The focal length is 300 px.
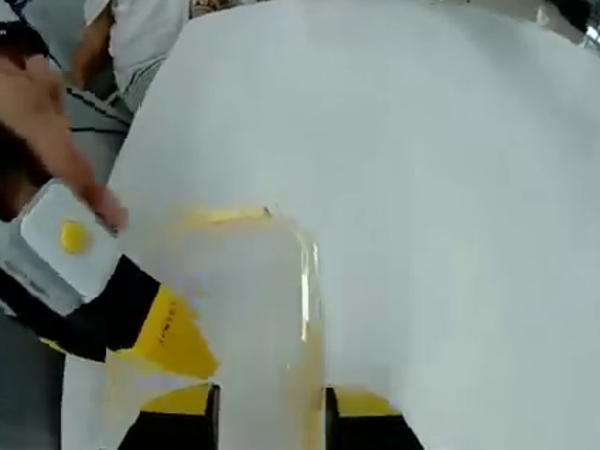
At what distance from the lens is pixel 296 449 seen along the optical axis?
0.525ft

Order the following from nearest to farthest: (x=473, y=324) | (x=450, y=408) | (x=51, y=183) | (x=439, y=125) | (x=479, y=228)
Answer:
(x=51, y=183) → (x=450, y=408) → (x=473, y=324) → (x=479, y=228) → (x=439, y=125)

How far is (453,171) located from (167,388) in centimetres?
29.7

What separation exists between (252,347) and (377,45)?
37.6cm

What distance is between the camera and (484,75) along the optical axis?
29.8cm

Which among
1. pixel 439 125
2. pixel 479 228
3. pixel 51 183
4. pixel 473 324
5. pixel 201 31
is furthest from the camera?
pixel 201 31

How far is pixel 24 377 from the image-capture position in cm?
17.1

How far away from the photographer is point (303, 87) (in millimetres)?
307

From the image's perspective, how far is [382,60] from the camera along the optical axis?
0.32 m

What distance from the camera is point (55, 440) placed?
0.532ft

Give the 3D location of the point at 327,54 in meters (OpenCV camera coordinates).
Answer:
(0.040, -0.215, 0.333)

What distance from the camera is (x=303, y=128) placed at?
0.28m

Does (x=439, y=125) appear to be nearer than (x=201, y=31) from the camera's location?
Yes

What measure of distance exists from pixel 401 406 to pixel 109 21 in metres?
1.07

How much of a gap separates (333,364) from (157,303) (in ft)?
0.46

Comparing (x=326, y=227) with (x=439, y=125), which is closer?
(x=326, y=227)

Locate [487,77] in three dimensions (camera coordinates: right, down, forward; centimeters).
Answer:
(24.6, -19.5, 29.7)

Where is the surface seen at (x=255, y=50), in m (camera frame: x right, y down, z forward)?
(-0.053, -0.242, 0.360)

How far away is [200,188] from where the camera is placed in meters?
0.26

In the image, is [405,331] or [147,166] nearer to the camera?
[405,331]

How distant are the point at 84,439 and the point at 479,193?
0.42 m

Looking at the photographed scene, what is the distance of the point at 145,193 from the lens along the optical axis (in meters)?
0.27

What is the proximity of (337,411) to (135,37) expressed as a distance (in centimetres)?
91.7
